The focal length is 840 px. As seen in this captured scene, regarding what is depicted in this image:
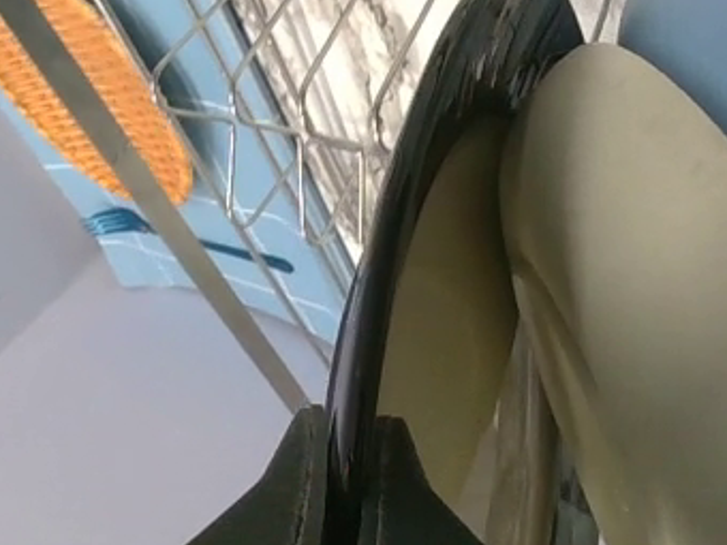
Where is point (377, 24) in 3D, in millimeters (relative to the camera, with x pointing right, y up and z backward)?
(6, 101, -349)

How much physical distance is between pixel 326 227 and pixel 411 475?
0.378 m

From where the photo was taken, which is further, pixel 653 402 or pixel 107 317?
pixel 107 317

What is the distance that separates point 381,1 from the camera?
0.338 m

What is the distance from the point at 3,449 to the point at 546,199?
600 mm

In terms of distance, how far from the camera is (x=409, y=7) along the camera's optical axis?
13.08 inches

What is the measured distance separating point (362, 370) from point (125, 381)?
1.895ft

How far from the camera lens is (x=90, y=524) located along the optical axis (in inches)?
22.20

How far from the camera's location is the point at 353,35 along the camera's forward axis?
36.2cm

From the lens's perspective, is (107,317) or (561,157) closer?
(561,157)

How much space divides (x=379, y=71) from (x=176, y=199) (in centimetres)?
19.8

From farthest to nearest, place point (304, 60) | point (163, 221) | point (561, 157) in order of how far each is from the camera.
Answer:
point (304, 60) → point (163, 221) → point (561, 157)

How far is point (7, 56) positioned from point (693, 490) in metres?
0.528

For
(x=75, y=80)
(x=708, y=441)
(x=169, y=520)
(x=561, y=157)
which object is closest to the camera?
(x=708, y=441)

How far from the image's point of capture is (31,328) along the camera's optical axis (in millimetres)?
737

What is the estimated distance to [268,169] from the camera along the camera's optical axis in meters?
0.477

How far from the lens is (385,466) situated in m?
0.111

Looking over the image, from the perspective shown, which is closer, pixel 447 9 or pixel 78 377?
pixel 447 9

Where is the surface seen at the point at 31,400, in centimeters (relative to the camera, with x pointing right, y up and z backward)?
(-26.4, -10.3, -67.0)

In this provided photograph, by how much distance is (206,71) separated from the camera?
0.441m

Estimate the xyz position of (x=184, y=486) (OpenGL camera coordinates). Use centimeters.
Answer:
(-12.1, -14.5, -56.5)

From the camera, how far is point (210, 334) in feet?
2.185

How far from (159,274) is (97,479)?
188 millimetres
